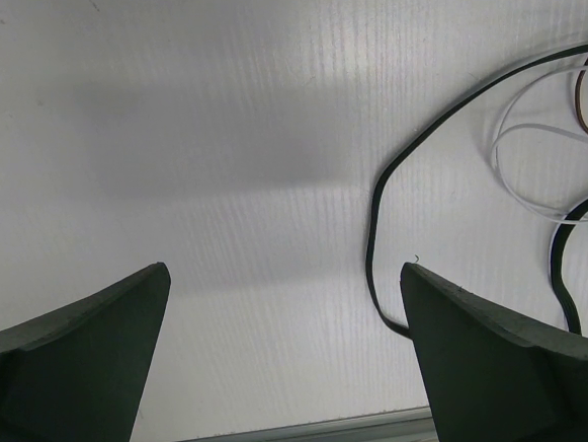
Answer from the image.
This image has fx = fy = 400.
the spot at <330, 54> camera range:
6.8 inches
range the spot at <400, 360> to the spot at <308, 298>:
3.1 inches
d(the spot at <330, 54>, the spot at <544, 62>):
3.8 inches
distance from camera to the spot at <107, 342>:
3.9 inches
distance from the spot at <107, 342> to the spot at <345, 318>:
6.2 inches
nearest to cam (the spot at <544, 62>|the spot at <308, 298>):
the spot at <544, 62>
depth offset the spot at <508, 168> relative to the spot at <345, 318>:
-1.3 inches
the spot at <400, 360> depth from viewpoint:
9.8 inches
